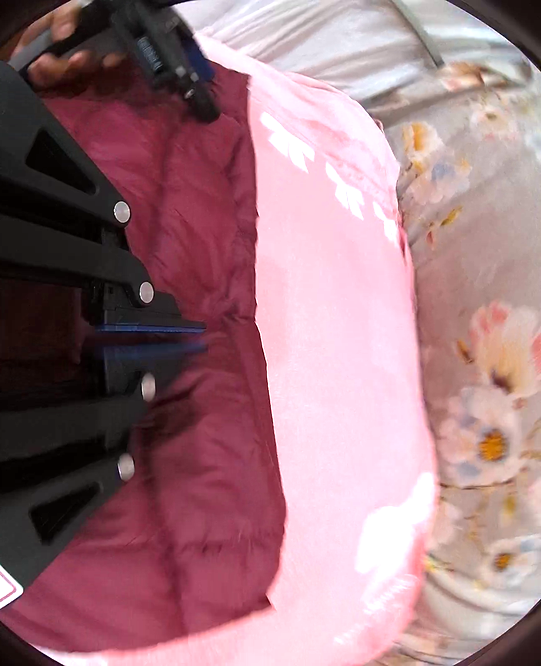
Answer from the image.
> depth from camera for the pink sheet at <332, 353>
26.8 cm
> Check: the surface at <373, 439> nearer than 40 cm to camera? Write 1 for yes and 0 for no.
1
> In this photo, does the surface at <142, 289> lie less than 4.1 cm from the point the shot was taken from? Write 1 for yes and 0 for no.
0
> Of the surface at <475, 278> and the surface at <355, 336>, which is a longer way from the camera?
the surface at <475, 278>
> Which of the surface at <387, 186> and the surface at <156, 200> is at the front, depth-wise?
the surface at <156, 200>
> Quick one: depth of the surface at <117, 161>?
10.3 cm
